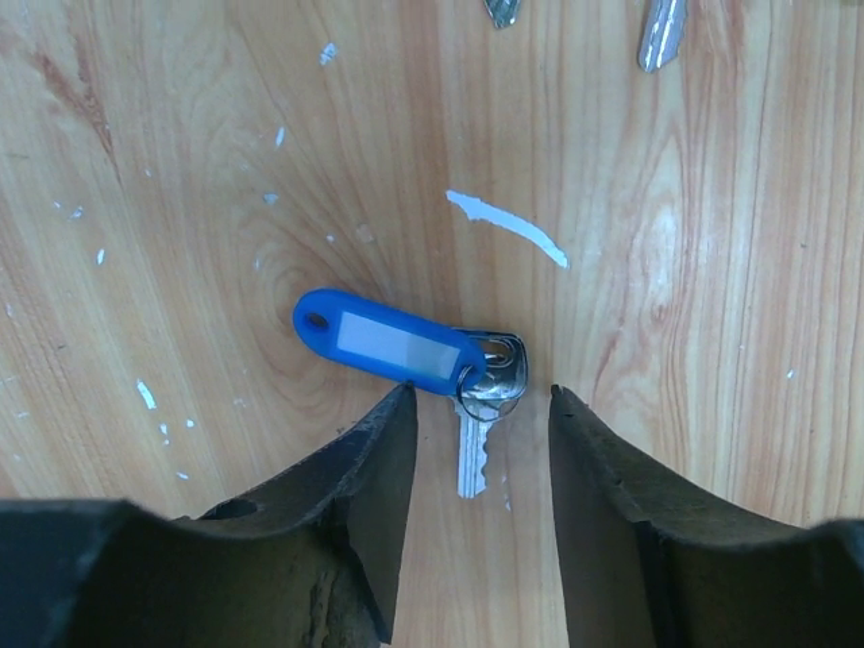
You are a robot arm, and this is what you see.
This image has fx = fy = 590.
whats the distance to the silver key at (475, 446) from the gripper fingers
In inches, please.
about 0.8 in
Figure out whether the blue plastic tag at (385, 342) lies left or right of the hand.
left
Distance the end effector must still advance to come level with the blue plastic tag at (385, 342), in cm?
about 0.5 cm
